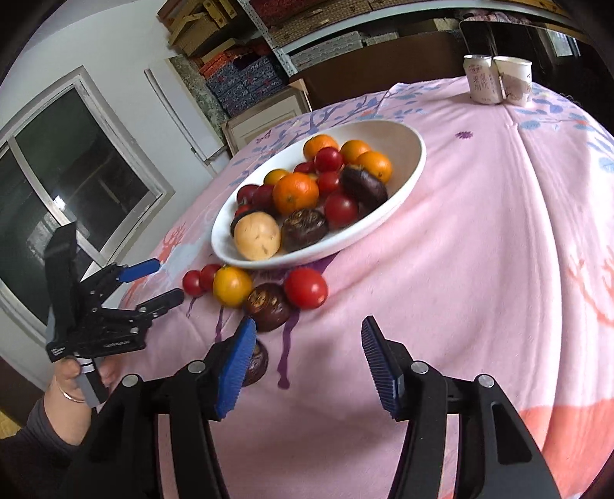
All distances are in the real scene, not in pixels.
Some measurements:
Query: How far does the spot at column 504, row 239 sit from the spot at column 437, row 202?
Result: 7.0 cm
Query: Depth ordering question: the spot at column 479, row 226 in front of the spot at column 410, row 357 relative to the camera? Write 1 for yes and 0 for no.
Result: 0
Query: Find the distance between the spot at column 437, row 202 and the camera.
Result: 18.3 cm
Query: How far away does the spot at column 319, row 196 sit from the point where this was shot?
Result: 23.5 cm
